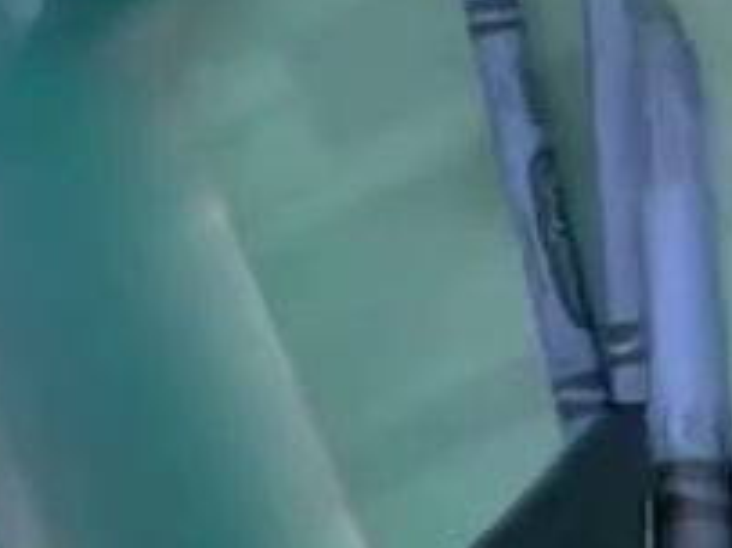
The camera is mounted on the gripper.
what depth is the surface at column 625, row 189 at about 165 mm
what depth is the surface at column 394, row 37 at about 199 mm
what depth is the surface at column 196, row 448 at about 202 mm
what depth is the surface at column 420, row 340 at about 193 mm
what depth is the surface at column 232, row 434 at about 205 mm
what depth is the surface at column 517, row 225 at about 178 mm
